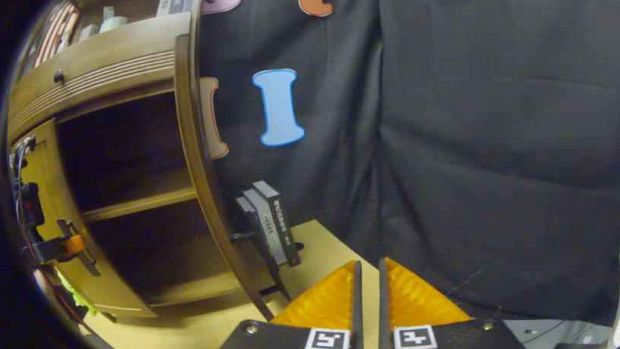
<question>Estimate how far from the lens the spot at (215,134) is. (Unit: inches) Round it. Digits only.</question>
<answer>31</answer>
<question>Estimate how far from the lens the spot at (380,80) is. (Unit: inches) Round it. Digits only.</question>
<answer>38</answer>
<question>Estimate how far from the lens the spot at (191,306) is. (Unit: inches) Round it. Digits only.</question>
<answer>20</answer>
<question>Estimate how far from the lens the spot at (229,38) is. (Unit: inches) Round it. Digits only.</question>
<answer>28</answer>
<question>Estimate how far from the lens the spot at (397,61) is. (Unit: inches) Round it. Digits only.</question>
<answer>33</answer>
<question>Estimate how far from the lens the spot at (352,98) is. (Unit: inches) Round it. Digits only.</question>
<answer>37</answer>
